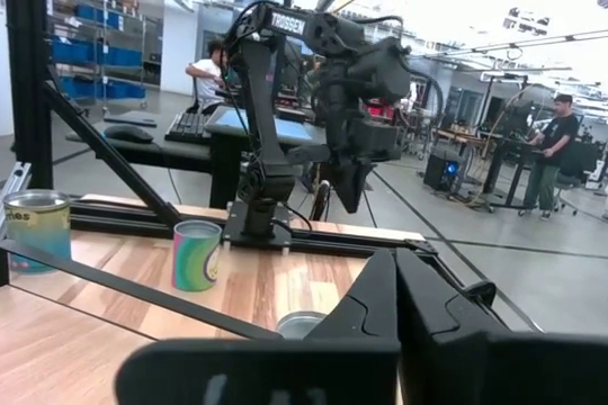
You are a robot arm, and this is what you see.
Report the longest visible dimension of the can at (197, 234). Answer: 10.4 centimetres
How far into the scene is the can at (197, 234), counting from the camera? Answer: 53.2 centimetres
